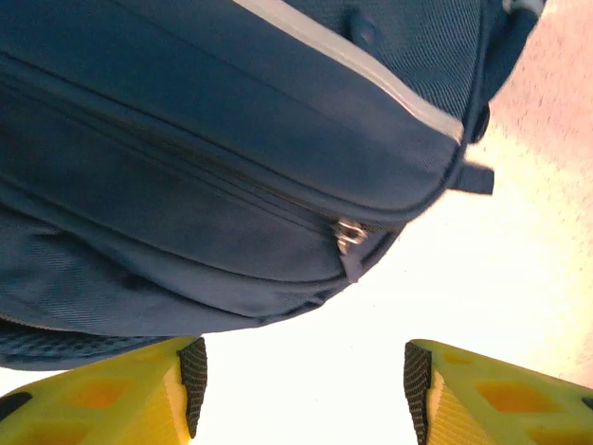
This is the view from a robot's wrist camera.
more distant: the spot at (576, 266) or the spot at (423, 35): the spot at (576, 266)
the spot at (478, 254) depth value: 349 mm
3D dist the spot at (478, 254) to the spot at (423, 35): 249 mm
